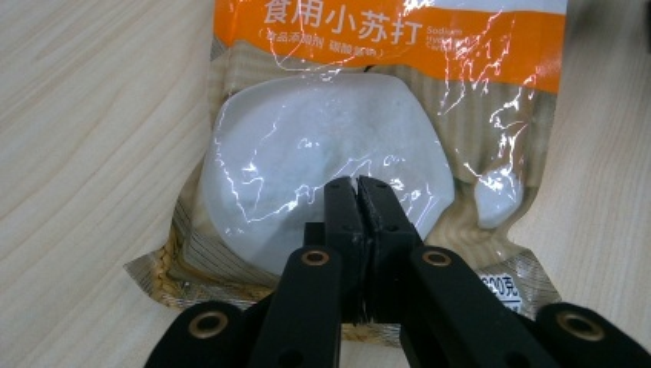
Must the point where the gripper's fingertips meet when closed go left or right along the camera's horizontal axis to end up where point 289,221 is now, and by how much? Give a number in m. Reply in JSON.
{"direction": "left", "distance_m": 0.022}

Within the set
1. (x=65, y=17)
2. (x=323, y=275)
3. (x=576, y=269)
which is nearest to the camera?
(x=323, y=275)

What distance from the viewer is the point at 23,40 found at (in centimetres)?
16.9

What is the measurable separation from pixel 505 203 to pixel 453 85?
0.05 metres

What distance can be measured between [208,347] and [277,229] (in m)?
0.06

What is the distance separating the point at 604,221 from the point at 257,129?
6.08 inches

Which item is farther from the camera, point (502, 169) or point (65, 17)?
point (65, 17)

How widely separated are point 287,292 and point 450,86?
11.2cm

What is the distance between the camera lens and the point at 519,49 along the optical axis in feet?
0.45

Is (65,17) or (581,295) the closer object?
(581,295)

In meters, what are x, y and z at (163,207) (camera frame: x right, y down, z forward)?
(-0.067, 0.010, 0.138)

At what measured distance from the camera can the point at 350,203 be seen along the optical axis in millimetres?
87

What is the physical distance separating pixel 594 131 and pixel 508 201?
86 mm

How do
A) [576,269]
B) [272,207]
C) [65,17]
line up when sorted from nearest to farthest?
[272,207] < [576,269] < [65,17]

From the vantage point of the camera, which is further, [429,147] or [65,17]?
[65,17]

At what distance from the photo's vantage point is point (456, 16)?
14.6 centimetres

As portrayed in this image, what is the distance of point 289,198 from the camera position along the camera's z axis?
0.11 metres

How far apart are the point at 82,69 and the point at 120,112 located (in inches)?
1.37

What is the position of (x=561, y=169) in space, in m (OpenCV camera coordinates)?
(0.111, -0.007, 0.155)

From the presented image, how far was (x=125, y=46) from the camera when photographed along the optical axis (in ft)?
0.56

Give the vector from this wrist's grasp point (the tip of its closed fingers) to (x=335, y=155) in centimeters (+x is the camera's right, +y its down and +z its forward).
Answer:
(-0.7, -1.7, 0.6)

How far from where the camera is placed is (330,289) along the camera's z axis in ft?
0.20

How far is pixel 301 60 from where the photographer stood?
14.1 cm

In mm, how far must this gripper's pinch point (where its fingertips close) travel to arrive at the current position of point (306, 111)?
41

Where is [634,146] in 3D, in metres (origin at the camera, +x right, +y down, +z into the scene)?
(0.153, -0.018, 0.162)

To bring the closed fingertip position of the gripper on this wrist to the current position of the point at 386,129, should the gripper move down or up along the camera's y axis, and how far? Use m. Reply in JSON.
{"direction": "up", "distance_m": 0.027}

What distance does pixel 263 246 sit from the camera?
0.11 m
